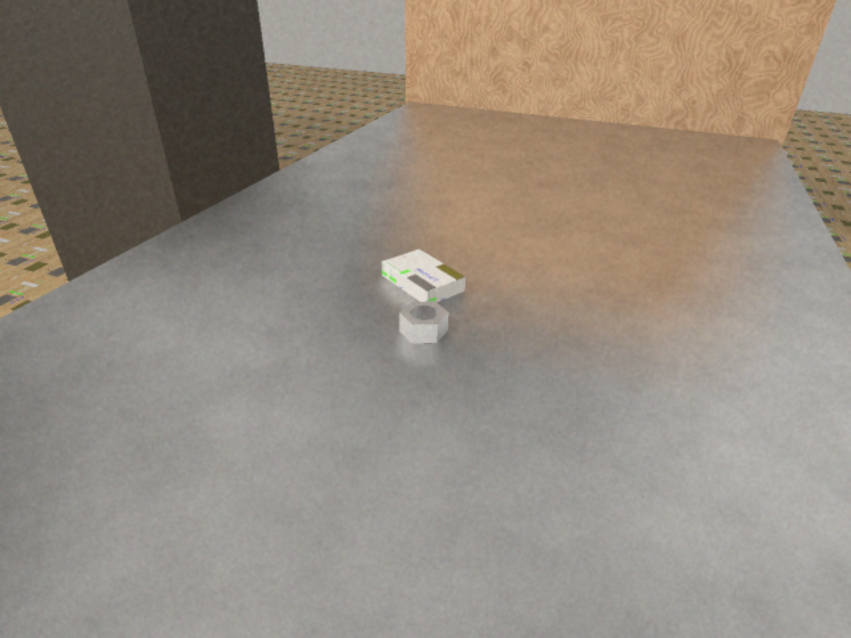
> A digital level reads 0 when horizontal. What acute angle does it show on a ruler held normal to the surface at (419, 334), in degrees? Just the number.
0
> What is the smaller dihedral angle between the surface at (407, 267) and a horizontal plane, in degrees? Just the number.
1
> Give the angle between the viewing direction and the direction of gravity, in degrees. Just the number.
57
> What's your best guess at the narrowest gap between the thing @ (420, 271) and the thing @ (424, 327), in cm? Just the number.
2.2
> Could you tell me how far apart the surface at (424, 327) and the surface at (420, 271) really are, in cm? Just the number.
10.0
